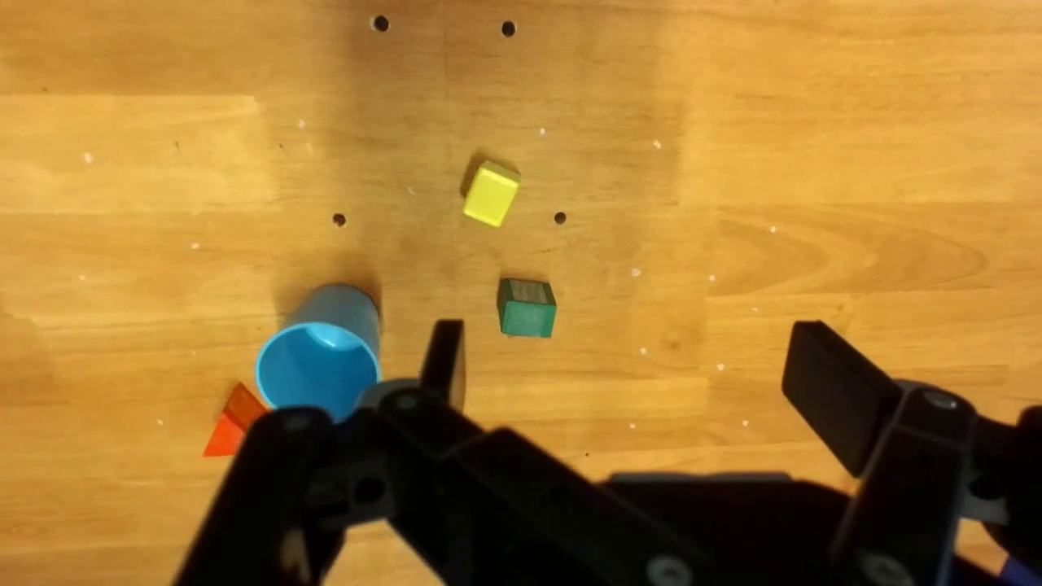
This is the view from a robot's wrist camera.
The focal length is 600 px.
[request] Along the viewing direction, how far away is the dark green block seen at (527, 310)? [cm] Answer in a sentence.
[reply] Along the camera's viewing axis, the dark green block seen at (527, 310) is 40.8 cm out.
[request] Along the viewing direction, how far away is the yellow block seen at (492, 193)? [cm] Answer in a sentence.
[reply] Along the camera's viewing axis, the yellow block seen at (492, 193) is 37.1 cm out.
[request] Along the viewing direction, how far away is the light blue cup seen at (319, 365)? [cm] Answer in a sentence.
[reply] Along the camera's viewing axis, the light blue cup seen at (319, 365) is 42.1 cm out.
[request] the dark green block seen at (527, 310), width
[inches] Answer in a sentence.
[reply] Side to side, the width of the dark green block seen at (527, 310) is about 1.6 in.
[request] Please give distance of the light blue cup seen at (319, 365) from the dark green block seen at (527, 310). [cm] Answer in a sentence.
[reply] The light blue cup seen at (319, 365) and the dark green block seen at (527, 310) are 15.3 cm apart.
